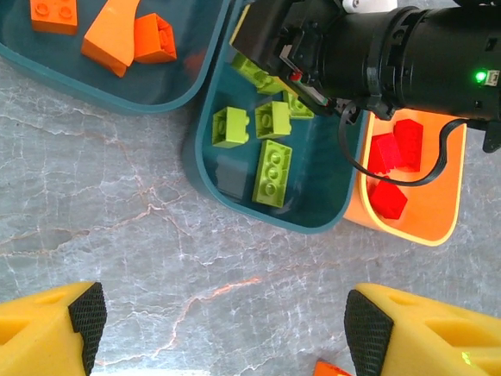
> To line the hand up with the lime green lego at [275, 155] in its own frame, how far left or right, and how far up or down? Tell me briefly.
It's 51 mm right and 65 mm down.
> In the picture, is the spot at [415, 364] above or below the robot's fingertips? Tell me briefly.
The spot at [415, 364] appears below the robot's fingertips in the picture.
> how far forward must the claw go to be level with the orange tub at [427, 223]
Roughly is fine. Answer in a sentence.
The axial distance from the jaws to the orange tub at [427, 223] is 276 mm.
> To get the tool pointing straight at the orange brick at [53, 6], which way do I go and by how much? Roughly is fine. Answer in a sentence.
The end effector points straight at the orange brick at [53, 6] after shifting 131 mm left and 75 mm up.
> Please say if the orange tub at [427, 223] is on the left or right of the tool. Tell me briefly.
The orange tub at [427, 223] lies to the gripper's right.
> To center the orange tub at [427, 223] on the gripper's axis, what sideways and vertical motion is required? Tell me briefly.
Go 245 mm right and 161 mm down.
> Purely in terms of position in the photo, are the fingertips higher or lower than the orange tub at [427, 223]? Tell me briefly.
The fingertips are lower in the photo.
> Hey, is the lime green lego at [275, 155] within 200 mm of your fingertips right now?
Nope
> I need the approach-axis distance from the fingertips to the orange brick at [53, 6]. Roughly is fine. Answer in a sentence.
Depth-wise, along the approach, the orange brick at [53, 6] lies in front of the fingers by 214 mm.
